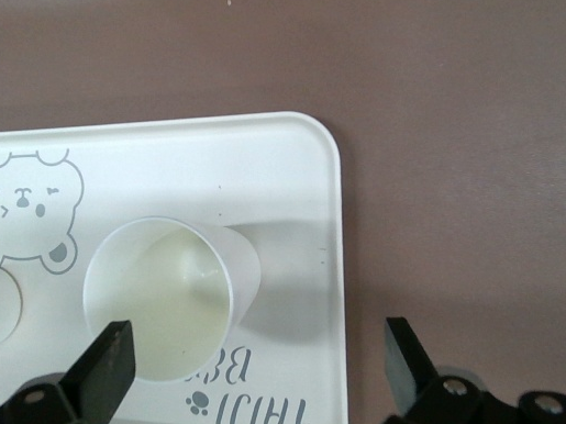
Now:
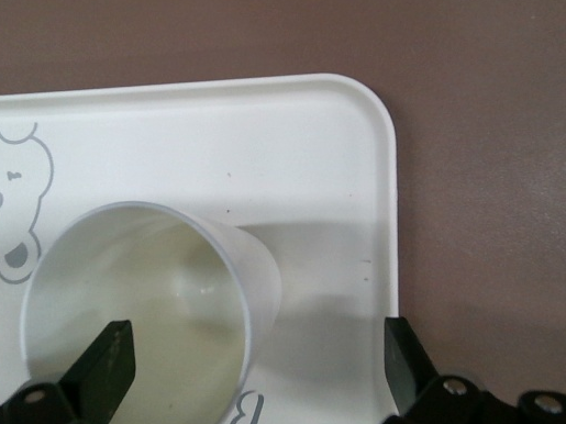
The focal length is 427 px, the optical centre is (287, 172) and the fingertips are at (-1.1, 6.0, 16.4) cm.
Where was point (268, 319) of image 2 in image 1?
[250, 295]
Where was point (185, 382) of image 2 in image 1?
[193, 339]
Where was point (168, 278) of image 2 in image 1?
[177, 266]
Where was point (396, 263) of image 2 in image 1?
[341, 250]
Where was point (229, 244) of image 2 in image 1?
[219, 241]
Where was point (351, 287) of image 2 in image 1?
[311, 268]
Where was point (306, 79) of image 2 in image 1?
[274, 116]
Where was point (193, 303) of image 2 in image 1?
[196, 284]
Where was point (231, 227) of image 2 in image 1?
[222, 228]
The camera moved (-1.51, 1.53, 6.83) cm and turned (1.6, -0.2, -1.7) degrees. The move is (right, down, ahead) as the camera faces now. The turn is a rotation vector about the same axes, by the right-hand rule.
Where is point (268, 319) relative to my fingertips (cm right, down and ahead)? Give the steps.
In image 1: (250, 295)
Lens distortion: small
Without the rotation = (250, 295) rotated by (-1.6, 0.2, 1.7) degrees = (247, 307)
Parallax in x = 247 - 268 = -21 px
Pixels from centre = 247 - 287 = -40 px
Depth = (focal length * move right - pixels from centre * move ahead) / parallax = (427 * (-1.51) - (-40) * 6.83) / (-21) = (-644.77 - (-273.2)) / (-21) = -371.57 / (-21) = 17.7 cm
Right of the camera = (x - centre x) * depth / focal length = (268 - 287) * 17.7 / 427 = -0.8 cm
Down from the camera = (y - centre y) * depth / focal length = (319 - 172) * 17.7 / 427 = 6.1 cm
From the fingertips = (right, down, depth) - fingertips = (-0.8, 6.1, 17.7) - (-1.1, 6.0, 16.4) = (0.3, 0.1, 1.3) cm
Is that point where the fingertips would close? maybe
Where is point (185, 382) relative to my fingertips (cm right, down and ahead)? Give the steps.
In image 1: (193, 339)
Lens distortion: small
Without the rotation = (193, 339) rotated by (-1.6, 0.2, 1.7) degrees = (188, 350)
Parallax in y = 350 - 382 = -32 px
Pixels from centre = 350 - 172 = 178 px
Depth = (focal length * move down - pixels from centre * move ahead) / parallax = (427 * 1.53 - 178 * 6.83) / (-32) = (653.31 - 1215.74) / (-32) = -562.43 / (-32) = 17.6 cm
Right of the camera = (x - centre x) * depth / focal length = (185 - 287) * 17.6 / 427 = -4.2 cm
Down from the camera = (y - centre y) * depth / focal length = (382 - 172) * 17.6 / 427 = 8.7 cm
From the fingertips = (right, down, depth) - fingertips = (-4.2, 8.7, 17.6) - (-1.1, 6.0, 16.4) = (-3.1, 2.7, 1.2) cm
Is that point where the fingertips would close? no
